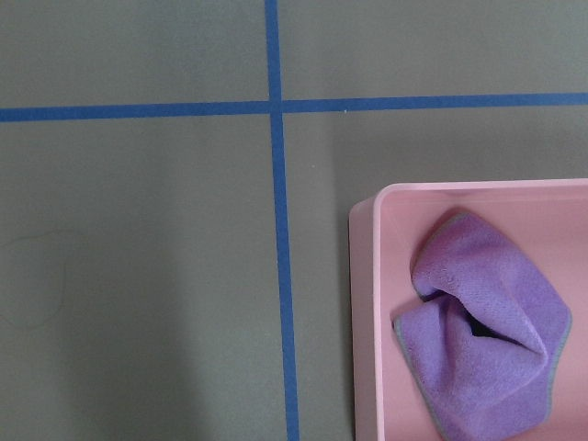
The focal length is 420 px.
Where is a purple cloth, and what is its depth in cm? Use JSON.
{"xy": [482, 342], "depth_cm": 30.4}
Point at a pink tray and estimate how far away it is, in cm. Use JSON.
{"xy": [542, 215], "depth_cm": 36.7}
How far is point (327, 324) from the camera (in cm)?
35.2
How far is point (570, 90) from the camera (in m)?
0.368
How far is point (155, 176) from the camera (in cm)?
33.3
